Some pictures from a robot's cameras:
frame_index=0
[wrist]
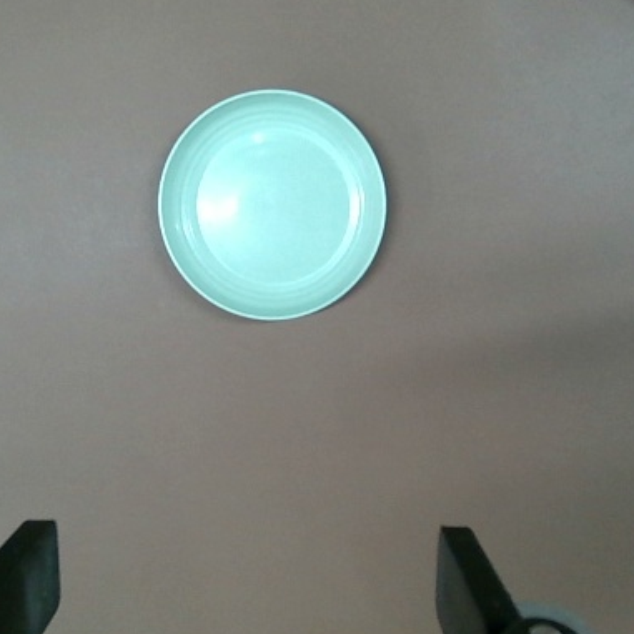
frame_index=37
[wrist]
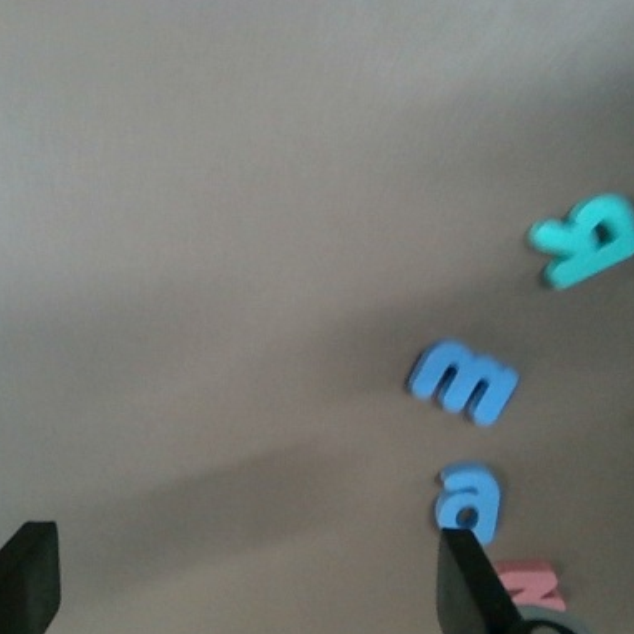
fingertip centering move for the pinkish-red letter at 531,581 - right by 4.4 inches, down by 2.3 inches
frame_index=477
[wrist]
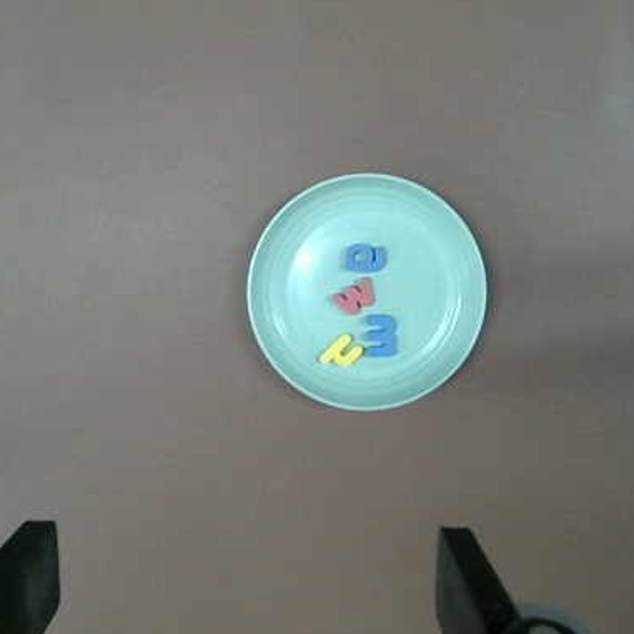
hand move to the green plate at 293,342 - right by 0.5 inches, up by 0.1 inches, forward by 16.0 inches
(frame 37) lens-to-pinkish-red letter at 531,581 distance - 10.6 inches
